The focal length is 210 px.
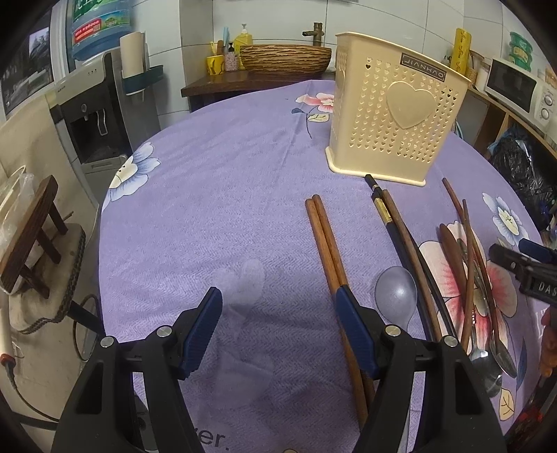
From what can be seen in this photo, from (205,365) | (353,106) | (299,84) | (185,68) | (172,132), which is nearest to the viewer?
(205,365)

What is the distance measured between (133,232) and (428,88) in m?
0.31

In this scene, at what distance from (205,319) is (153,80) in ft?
2.70

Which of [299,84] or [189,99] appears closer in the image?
[299,84]

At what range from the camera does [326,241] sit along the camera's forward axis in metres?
0.16

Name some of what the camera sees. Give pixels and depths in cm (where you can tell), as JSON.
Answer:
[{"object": "grey plastic spoon", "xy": [397, 292], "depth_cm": 12.5}, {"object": "wooden stool", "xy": [31, 230]}, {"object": "woven basket", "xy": [284, 57], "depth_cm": 56.2}, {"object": "microwave", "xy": [515, 87]}, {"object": "water dispenser", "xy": [87, 114]}, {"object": "purple flowered tablecloth", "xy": [216, 194], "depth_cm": 19.8}]

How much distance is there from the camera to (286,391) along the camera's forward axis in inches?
3.84

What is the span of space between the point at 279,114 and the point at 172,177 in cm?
22.3

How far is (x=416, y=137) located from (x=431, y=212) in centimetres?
8.4

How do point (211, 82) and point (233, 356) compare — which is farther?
point (211, 82)

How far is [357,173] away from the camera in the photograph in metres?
0.22

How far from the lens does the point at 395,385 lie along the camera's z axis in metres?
0.04

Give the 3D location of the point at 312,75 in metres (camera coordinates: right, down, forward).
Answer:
(0.127, -0.613, 0.654)

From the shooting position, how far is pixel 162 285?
13.7cm

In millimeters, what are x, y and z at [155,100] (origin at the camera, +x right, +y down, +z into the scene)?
(-538, -582, 681)

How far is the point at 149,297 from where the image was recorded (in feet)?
0.43

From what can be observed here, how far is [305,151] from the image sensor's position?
0.25 m

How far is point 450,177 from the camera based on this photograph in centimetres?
24.9
